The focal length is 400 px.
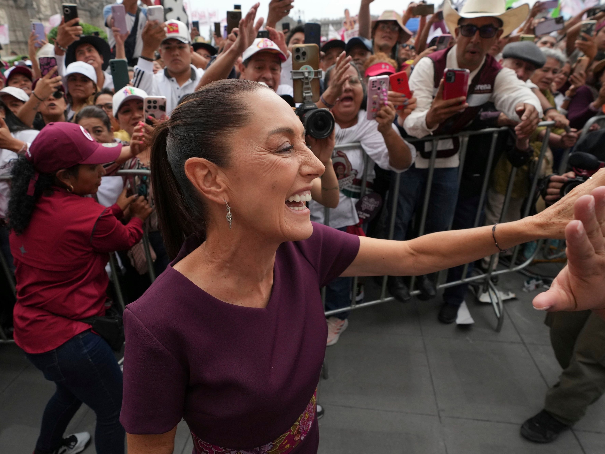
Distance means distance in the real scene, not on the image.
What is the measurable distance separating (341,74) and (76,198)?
203cm

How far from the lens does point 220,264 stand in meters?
1.27

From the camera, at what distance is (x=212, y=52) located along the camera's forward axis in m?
7.05

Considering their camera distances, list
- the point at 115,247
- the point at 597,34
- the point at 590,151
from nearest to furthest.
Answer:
the point at 115,247
the point at 590,151
the point at 597,34

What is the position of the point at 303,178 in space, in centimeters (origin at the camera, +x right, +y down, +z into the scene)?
(0, -15, 124)

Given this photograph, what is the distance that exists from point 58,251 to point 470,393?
303 cm

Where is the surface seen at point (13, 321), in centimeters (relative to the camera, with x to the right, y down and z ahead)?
(-252, 82, 330)

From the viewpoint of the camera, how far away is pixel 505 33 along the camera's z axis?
4.51 meters

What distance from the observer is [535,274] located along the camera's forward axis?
4833 millimetres

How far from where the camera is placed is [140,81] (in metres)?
4.14

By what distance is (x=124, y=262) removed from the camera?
11.3ft

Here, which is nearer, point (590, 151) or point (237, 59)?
point (590, 151)

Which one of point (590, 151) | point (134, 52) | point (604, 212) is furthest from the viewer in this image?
point (134, 52)

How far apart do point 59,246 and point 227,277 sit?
1247 mm

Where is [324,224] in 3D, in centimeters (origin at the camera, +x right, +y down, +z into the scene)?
(16, -2, 313)

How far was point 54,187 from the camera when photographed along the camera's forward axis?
2.05 m

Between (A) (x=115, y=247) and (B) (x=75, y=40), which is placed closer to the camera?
(A) (x=115, y=247)

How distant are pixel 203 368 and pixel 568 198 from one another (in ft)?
4.30

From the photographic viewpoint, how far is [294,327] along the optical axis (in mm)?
1332

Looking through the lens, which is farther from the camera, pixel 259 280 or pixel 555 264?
pixel 555 264

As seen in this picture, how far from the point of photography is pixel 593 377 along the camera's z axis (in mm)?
2672

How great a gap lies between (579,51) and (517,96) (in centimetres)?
576

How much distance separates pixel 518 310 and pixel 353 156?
7.88 ft
